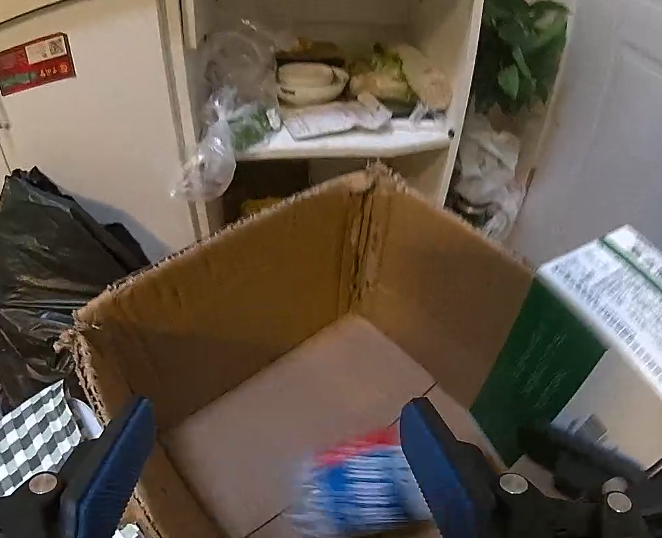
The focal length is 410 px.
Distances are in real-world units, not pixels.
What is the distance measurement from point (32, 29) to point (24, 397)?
643 mm

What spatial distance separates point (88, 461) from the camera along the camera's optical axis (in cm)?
7.3

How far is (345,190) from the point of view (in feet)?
0.868

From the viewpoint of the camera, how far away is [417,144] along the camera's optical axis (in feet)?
2.339

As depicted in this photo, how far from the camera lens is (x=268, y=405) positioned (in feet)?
0.966

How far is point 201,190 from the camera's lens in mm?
595

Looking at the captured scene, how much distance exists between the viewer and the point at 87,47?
44.9 cm

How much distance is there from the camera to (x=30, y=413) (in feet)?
0.715

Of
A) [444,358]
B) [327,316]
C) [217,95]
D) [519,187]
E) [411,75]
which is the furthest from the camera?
[519,187]

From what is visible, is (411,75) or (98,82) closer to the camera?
(98,82)

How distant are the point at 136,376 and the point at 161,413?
2.02 inches

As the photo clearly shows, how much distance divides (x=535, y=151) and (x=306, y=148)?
0.634 metres

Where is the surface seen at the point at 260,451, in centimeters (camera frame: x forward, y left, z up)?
(26.8, 4.9, -13.1)

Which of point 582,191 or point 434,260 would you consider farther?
point 582,191

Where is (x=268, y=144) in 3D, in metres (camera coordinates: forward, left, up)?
(0.662, 0.102, 0.213)

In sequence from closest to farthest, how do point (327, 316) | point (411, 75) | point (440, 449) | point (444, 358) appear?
1. point (440, 449)
2. point (444, 358)
3. point (327, 316)
4. point (411, 75)

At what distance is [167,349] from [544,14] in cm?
88.3

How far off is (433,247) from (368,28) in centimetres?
81.5

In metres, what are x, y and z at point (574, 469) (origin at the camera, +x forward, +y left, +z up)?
(0.103, -0.082, -0.062)

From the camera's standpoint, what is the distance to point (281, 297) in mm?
281

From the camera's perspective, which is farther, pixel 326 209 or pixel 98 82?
pixel 98 82

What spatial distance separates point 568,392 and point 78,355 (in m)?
0.199

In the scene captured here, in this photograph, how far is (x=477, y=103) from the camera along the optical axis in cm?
79.7
